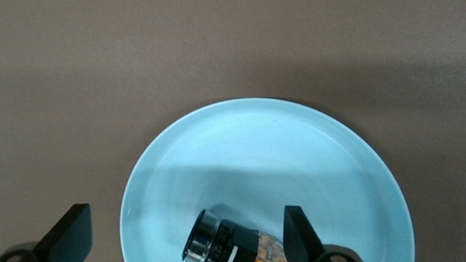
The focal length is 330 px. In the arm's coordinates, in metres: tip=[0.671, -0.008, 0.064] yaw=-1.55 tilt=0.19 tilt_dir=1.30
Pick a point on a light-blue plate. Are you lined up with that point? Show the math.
Light-blue plate: pixel (245, 158)
Going straight down, the gripper lands at: (210, 185)
Offset right in the image ≈ 0.024 m
Offset up in the image ≈ 0.019 m
Image right, in the arm's axes = (cos(yaw), sin(yaw)) = (cos(-1.55), sin(-1.55)) = (0.021, -1.000)
Image up, in the arm's axes = (-sin(yaw), cos(yaw)) = (1.000, 0.021)
Move = offset right × image right + offset up × image up = 0.024 × (0.021, -1.000) + 0.019 × (1.000, 0.021) = (0.020, -0.024) m
New position = tip + move = (0.671, -0.008) + (0.020, -0.024) = (0.691, -0.032) m
Distance to move = √(0.020² + (-0.024)²) = 0.031 m
Lined up (within 0.02 m)? 0.031 ≥ 0.02, so no
